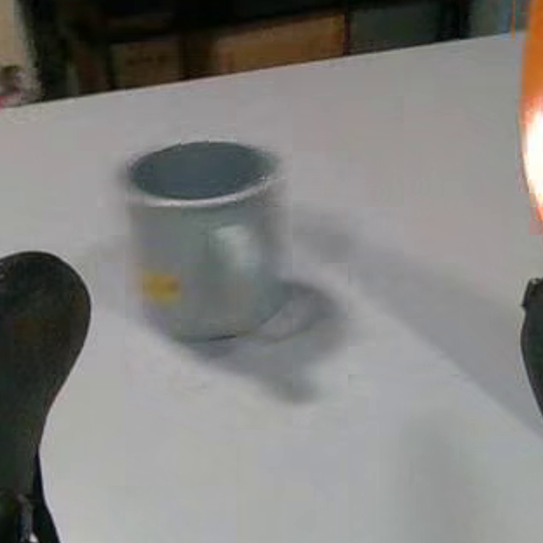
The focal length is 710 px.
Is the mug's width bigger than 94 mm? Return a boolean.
False

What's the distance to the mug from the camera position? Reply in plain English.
Somewhere near 320 mm.

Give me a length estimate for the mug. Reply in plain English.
It measures roughly 107 mm.

